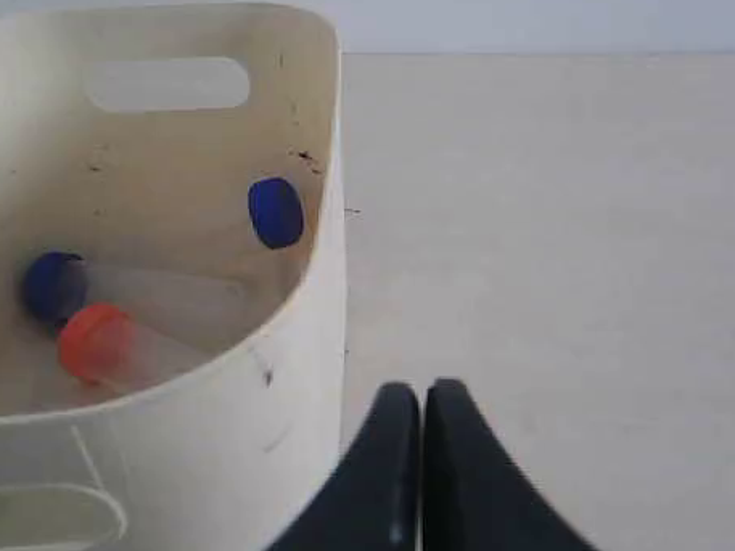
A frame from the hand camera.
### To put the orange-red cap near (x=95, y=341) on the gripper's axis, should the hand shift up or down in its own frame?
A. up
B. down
B

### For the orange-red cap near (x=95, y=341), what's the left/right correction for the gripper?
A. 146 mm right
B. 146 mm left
B

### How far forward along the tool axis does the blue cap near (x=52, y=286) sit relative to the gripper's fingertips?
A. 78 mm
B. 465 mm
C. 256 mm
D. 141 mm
C

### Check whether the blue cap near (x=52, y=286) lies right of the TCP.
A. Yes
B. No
B

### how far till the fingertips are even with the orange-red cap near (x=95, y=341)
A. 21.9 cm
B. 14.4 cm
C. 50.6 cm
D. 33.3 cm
A

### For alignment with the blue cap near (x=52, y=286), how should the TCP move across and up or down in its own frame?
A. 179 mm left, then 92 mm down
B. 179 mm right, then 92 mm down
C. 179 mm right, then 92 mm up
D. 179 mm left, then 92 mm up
A

